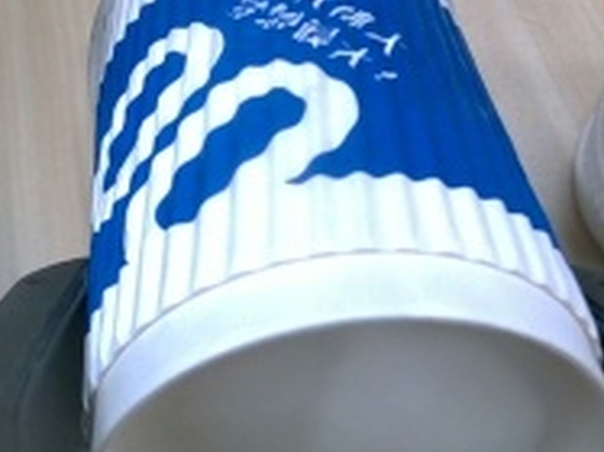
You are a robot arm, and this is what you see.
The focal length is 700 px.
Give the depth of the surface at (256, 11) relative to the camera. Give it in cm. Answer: About 7.6 cm
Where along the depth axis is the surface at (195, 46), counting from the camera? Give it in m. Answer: About 0.075 m
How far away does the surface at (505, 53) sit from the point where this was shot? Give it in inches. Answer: About 8.2 in
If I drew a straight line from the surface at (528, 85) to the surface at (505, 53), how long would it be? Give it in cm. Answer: About 1.3 cm
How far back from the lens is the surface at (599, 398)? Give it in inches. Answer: About 2.7 in
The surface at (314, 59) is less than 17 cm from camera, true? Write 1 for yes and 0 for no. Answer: 1
